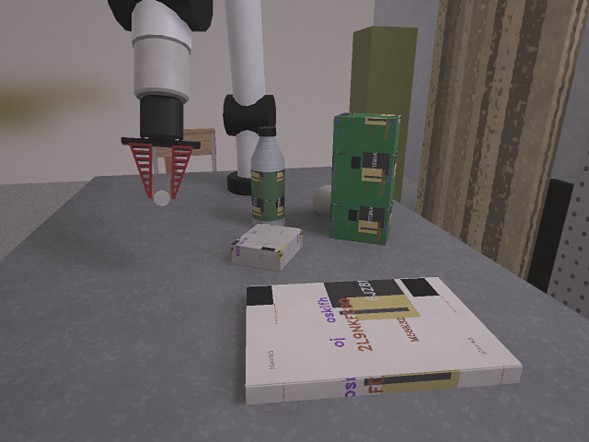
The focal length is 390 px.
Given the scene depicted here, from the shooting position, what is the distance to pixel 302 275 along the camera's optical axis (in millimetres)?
510

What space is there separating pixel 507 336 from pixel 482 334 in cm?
4.7

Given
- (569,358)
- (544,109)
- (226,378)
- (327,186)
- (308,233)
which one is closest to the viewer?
(226,378)

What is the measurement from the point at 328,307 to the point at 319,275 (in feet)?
0.345

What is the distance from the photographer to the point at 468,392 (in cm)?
31.9

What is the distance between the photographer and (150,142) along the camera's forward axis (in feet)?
1.511

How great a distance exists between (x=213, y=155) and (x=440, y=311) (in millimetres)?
2416

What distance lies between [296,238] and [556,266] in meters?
1.456

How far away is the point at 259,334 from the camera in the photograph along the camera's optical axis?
1.186 ft

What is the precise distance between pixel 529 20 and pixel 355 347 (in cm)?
176.7

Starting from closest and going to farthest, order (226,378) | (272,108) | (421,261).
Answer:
(226,378) → (421,261) → (272,108)

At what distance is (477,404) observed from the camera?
12.11 inches

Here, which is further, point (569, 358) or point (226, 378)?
point (569, 358)

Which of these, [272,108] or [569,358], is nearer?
[569,358]

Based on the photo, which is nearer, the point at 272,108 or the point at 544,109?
the point at 272,108

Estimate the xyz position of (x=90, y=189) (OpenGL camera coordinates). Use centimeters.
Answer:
(-47.4, 7.4, -90.8)

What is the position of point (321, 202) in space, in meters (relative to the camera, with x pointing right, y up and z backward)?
(0.049, 0.034, -0.706)

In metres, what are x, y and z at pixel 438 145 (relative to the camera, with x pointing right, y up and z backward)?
(0.827, 0.436, -2.243)

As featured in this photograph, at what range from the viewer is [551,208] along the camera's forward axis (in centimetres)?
191.2

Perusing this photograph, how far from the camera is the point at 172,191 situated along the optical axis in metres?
0.471

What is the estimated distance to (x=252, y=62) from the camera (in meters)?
0.776

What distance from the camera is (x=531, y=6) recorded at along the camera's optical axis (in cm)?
155.4

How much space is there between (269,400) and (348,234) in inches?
13.78
